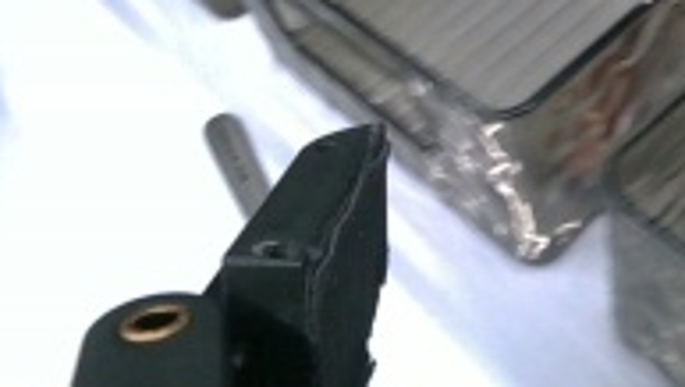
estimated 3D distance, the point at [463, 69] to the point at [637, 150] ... 13.3 centimetres
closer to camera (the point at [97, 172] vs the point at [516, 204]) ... The point at [516, 204]
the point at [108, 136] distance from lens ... 32.3 centimetres
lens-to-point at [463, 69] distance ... 28.6 centimetres
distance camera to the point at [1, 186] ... 32.4 centimetres
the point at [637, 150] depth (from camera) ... 16.0 centimetres
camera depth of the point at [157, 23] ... 35.4 centimetres
